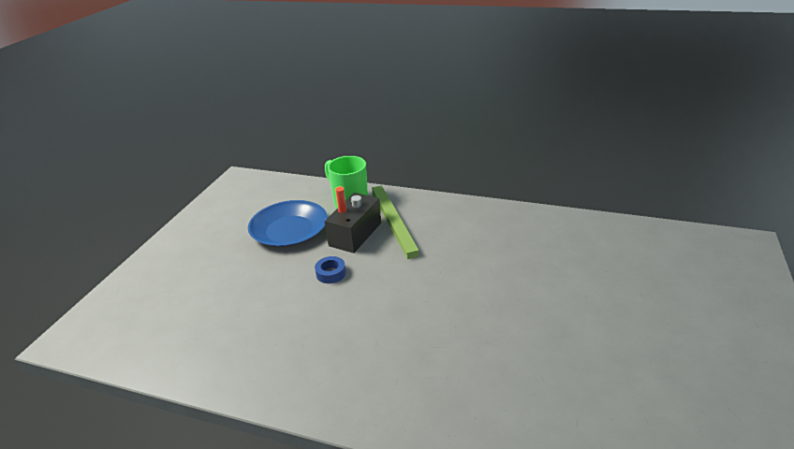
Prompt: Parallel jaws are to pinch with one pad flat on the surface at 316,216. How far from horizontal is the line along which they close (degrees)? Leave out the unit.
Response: 60

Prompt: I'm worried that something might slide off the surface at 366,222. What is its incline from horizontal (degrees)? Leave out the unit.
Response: 90

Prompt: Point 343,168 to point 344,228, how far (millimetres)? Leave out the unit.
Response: 203

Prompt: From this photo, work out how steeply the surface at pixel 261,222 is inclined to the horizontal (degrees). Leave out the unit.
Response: 31

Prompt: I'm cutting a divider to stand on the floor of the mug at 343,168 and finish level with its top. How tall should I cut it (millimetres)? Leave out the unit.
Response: 88

